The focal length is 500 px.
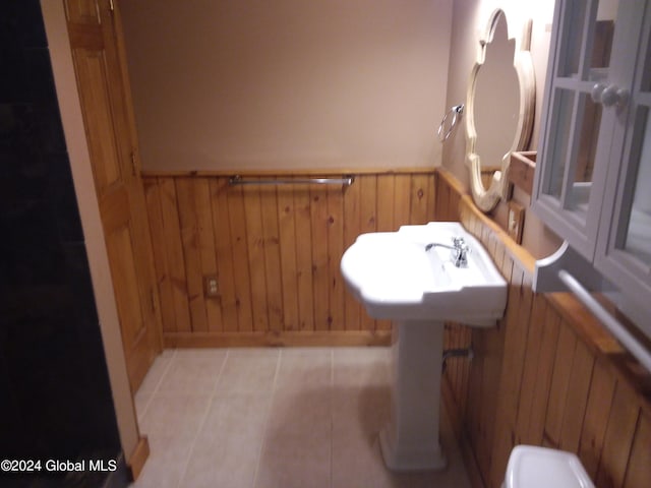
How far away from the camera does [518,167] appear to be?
1.43 metres

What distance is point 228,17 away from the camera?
234cm

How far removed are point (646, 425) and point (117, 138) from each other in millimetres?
2193

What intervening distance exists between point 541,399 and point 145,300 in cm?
198

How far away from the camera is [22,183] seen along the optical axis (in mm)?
1592

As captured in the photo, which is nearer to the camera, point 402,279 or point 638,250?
point 638,250

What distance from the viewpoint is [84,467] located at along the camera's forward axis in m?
1.83

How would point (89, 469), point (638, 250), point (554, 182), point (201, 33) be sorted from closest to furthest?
point (638, 250) < point (554, 182) < point (89, 469) < point (201, 33)

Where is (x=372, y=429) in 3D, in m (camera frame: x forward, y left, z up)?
(2.20, -0.21, -0.81)

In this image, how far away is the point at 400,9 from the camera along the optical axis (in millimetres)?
2314

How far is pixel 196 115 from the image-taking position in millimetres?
2479

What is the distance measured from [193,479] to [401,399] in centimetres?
87

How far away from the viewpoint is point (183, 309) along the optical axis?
9.18 ft

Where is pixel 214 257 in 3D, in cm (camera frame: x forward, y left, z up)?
(270, 60, -7)

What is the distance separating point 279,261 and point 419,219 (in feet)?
2.54

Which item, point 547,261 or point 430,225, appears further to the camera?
point 430,225

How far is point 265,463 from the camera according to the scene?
80.0 inches

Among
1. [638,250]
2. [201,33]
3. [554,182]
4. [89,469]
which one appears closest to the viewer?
[638,250]

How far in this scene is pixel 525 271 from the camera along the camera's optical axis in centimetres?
138

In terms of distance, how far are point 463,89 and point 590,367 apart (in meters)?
1.44

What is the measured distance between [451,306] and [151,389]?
1695 millimetres

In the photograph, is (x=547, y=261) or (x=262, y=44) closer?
(x=547, y=261)

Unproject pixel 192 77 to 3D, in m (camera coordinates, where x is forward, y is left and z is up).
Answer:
(2.42, 0.64, 0.80)
